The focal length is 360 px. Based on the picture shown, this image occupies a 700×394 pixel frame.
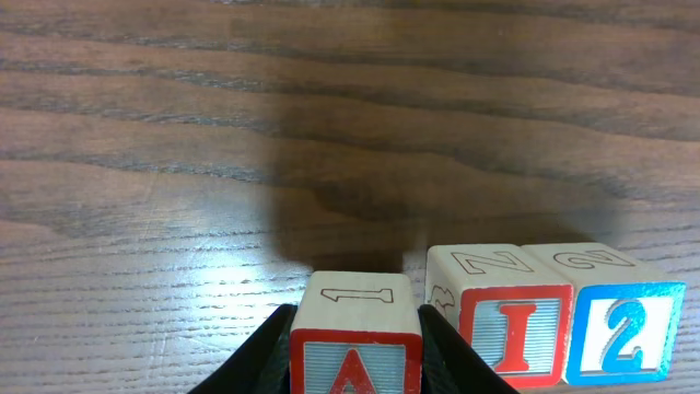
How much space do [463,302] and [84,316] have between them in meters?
0.117

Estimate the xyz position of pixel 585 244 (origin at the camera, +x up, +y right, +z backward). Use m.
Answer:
(-0.015, 0.077, -0.116)

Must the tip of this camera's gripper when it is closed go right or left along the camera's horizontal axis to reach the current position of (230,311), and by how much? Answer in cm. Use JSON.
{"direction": "left", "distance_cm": 3.9}

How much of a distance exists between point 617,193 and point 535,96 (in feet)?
0.147

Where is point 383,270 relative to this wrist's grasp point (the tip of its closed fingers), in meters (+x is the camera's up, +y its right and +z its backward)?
(0.010, 0.011, -0.020)

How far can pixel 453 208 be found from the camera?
0.370ft

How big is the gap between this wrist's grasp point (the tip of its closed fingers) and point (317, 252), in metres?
0.026

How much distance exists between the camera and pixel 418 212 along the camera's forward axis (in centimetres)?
11.2

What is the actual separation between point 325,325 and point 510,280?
0.049 m

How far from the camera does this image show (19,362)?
0.378 feet

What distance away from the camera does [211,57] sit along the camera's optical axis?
0.099m

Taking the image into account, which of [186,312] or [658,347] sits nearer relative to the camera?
[658,347]

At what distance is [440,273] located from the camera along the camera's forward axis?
0.102m

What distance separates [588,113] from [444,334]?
86mm

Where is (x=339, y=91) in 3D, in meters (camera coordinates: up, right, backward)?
(0.031, -0.004, -0.103)

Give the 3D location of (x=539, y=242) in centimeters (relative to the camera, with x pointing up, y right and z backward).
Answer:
(-1.5, 6.3, -11.8)

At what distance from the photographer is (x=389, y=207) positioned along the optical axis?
11.1cm

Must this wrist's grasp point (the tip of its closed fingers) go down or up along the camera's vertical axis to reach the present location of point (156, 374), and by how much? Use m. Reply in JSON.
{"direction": "down", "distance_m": 0.026}

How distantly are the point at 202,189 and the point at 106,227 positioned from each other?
3.2cm

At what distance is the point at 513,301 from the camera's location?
0.294ft

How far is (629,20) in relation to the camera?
0.106m

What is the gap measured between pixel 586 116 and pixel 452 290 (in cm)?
7.1

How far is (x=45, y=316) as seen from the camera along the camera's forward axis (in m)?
0.112
